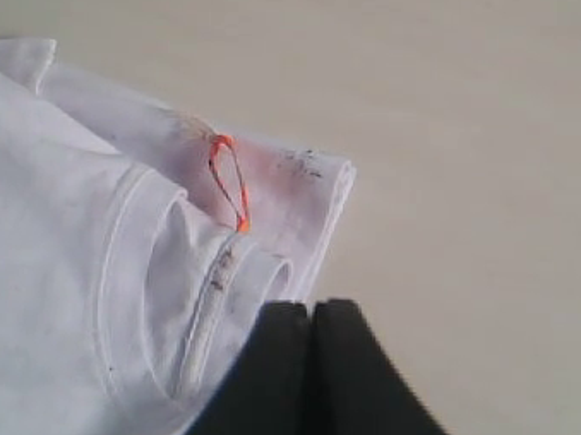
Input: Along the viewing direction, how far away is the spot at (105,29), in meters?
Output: roughly 0.480 meters
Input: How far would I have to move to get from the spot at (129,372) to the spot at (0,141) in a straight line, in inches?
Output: roughly 4.8 inches
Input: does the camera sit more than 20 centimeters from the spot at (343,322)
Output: nope
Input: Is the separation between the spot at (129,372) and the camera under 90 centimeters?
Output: yep
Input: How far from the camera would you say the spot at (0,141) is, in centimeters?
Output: roughly 39.2 centimeters
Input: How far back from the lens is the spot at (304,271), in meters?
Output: roughly 0.406 meters
